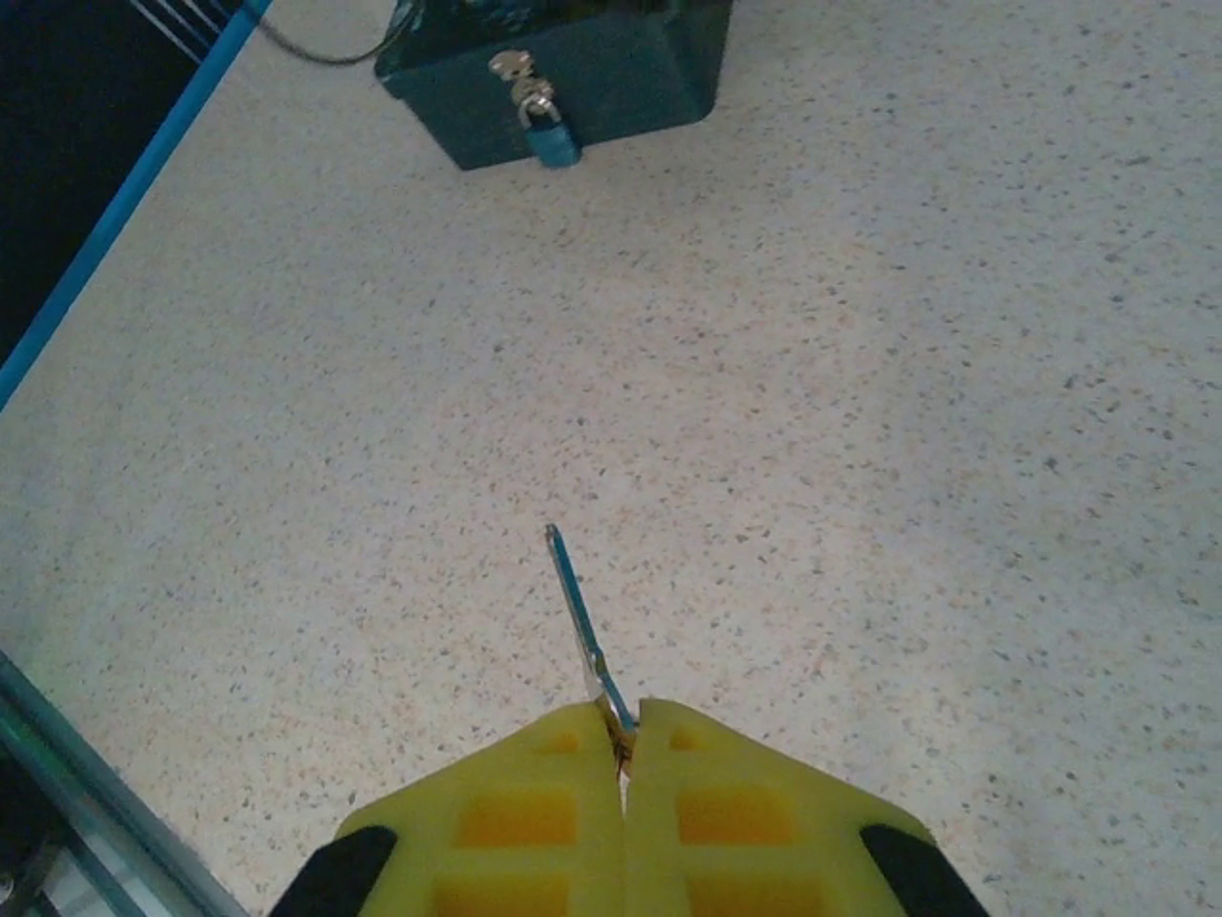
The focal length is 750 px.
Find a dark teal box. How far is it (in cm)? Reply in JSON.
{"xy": [611, 67], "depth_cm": 36.1}
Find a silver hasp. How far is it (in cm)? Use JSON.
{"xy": [512, 73], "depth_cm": 37.3}
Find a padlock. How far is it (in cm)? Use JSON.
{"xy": [550, 138], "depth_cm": 40.2}
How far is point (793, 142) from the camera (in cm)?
35.7
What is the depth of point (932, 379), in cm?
28.3
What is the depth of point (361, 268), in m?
0.464
